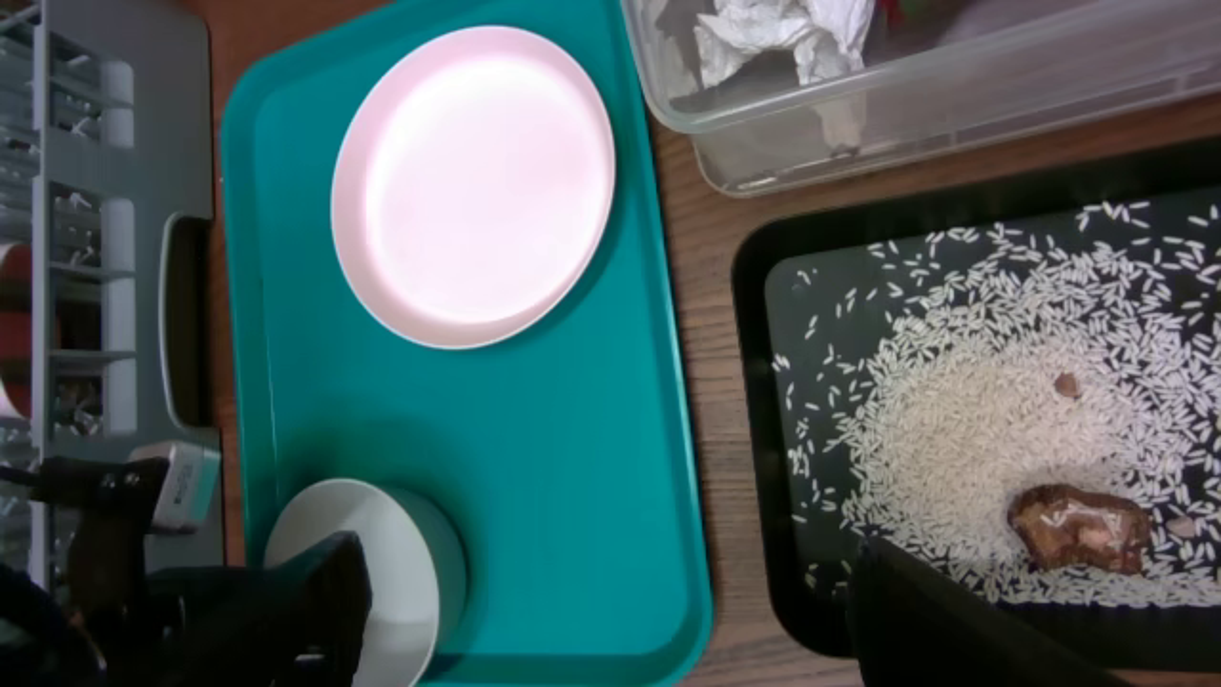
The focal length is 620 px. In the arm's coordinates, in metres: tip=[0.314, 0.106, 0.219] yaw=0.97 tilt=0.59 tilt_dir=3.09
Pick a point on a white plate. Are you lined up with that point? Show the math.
White plate: pixel (472, 189)
Spot straight below the gripper: (754, 442)
Gap right in the image ≈ -0.164 m
Gap up in the image ≈ 0.141 m
Image right, in the arm's axes = (cos(yaw), sin(yaw)) = (cos(0.97), sin(0.97)) = (0.565, 0.825)
Image up, in the arm's axes = (-sin(yaw), cos(yaw)) = (-0.825, 0.565)
Move = gap right × image right + gap up × image up = -0.164 × (0.565, 0.825) + 0.141 × (-0.825, 0.565) = (-0.209, -0.056) m
New position = tip + move = (0.314, 0.106) + (-0.209, -0.056) = (0.105, 0.050) m
Length of the move = √((-0.209)² + (-0.056)²) = 0.216 m
Lined up (within 0.02 m)? 0.216 ≥ 0.02, so no
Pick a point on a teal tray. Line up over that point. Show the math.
Teal tray: pixel (527, 428)
Spot straight below the gripper: (754, 442)
Gap right in the image ≈ -0.126 m
Gap up in the image ≈ 0.001 m
Image right, in the arm's axes = (cos(yaw), sin(yaw)) = (cos(0.97), sin(0.97)) = (0.565, 0.825)
Image up, in the arm's axes = (-sin(yaw), cos(yaw)) = (-0.825, 0.565)
Move = gap right × image right + gap up × image up = -0.126 × (0.565, 0.825) + 0.001 × (-0.825, 0.565) = (-0.072, -0.103) m
New position = tip + move = (0.314, 0.106) + (-0.072, -0.103) = (0.242, 0.003) m
Length of the move = √((-0.072)² + (-0.103)²) = 0.126 m
Lined up before moving (within 0.02 m)? 0.126 ≥ 0.02, so no
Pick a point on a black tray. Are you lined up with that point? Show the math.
Black tray: pixel (1164, 638)
Spot straight below the gripper: (754, 442)
Gap right in the image ≈ 0.159 m
Gap up in the image ≈ -0.071 m
Image right, in the arm's axes = (cos(yaw), sin(yaw)) = (cos(0.97), sin(0.97)) = (0.565, 0.825)
Image up, in the arm's axes = (-sin(yaw), cos(yaw)) = (-0.825, 0.565)
Move = gap right × image right + gap up × image up = 0.159 × (0.565, 0.825) + (-0.071) × (-0.825, 0.565) = (0.148, 0.091) m
New position = tip + move = (0.314, 0.106) + (0.148, 0.091) = (0.462, 0.197) m
Length of the move = √(0.148² + 0.091²) = 0.174 m
Lined up (within 0.02 m)? 0.174 ≥ 0.02, so no
